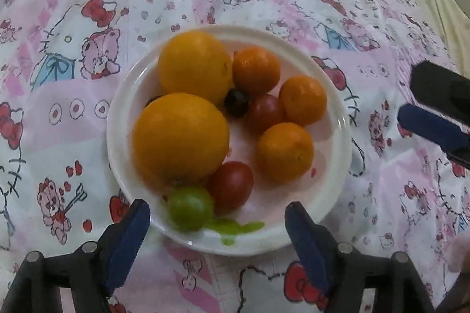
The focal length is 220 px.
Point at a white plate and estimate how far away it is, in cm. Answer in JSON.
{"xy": [338, 146], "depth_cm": 16.3}
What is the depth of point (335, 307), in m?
0.042
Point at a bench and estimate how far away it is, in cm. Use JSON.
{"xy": [39, 132], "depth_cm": 13.9}
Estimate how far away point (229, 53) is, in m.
0.191
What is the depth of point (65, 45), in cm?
16.5
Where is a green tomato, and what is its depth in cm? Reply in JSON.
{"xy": [190, 208], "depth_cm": 12.2}
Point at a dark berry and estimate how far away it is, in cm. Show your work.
Position in the image: (236, 102)
Edge pixels: (230, 115), (242, 92)
Size in the image = √((242 - 230)² + (115 - 92)²) = 26 px
True size ≈ 2.2 cm
Distance = focal length × true size / size in the image = 220 × 2.2 / 26 = 18.6 cm
